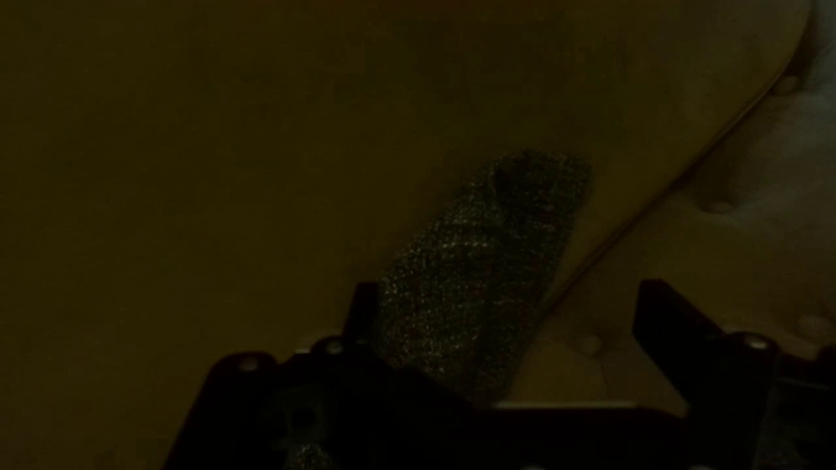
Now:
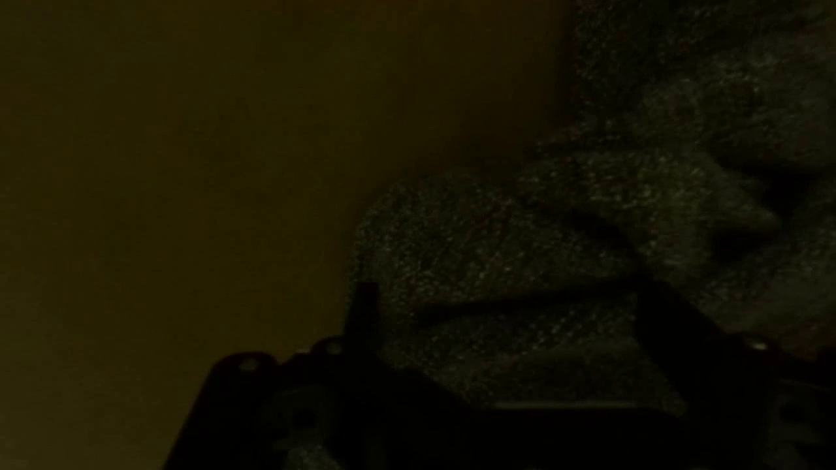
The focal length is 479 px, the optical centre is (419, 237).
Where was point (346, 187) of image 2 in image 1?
[113, 123]
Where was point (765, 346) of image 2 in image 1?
on the gripper
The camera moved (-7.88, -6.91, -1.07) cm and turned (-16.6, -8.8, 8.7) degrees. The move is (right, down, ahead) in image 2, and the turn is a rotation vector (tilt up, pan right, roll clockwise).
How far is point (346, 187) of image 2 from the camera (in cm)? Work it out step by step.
In image 1: (113, 123)
Lens distortion: small
With the camera's turn undone = (113, 123) rotated by (16.6, 8.8, -8.7) degrees = (160, 25)
Shift in x = 160 − 346 = -186 px
Pixels from centre = 160 − 419 = -259 px
Depth = (focal length × move right − pixels from centre × move ahead) / shift = (479 × (-7.88) − (-259) × (-1.07)) / (-186) = (-3774.52 − 277.13) / (-186) = -4051.65 / (-186) = 21.8 cm
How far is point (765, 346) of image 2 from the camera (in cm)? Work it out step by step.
In image 1: it moves with the camera, so can't triangulate
Estimated depth ≈ 11.5 cm
